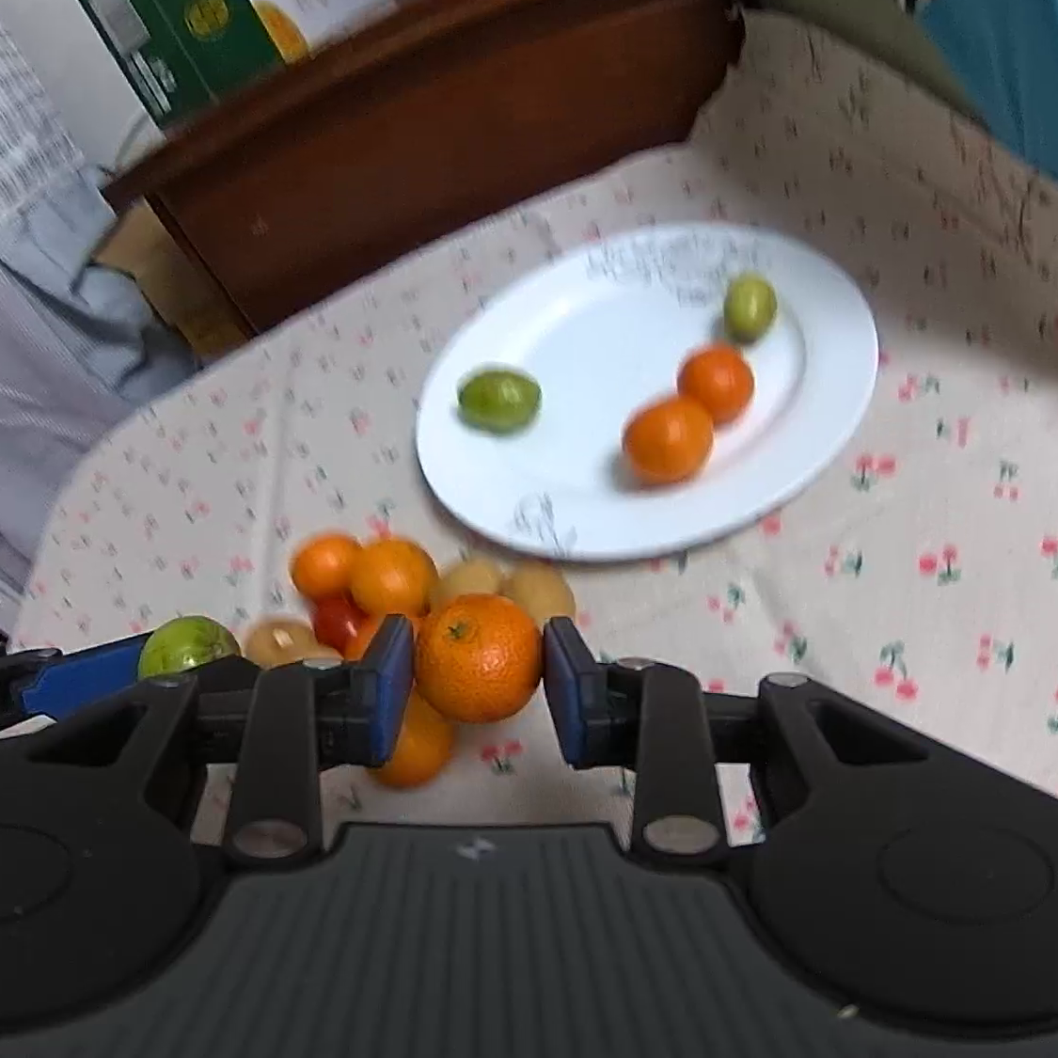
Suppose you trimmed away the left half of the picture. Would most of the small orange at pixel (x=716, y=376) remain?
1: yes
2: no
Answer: 1
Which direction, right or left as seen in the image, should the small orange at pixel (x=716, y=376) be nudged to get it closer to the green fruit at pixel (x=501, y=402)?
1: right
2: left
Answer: 2
